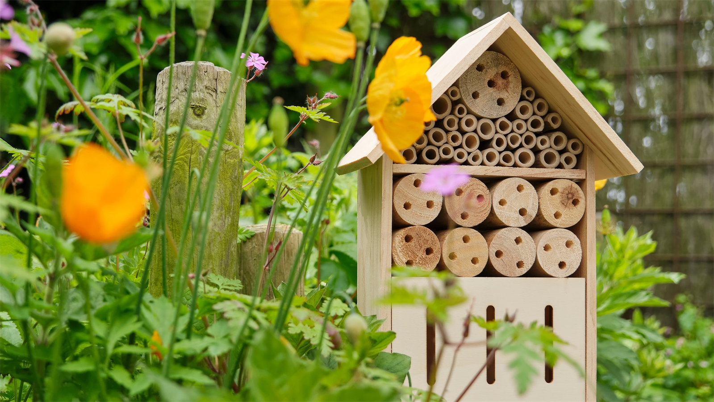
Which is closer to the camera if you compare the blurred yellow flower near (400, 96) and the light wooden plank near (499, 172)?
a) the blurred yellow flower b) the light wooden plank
a)
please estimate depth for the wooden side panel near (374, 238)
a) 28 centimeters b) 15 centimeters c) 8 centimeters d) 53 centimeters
d)
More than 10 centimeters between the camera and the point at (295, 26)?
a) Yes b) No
a)
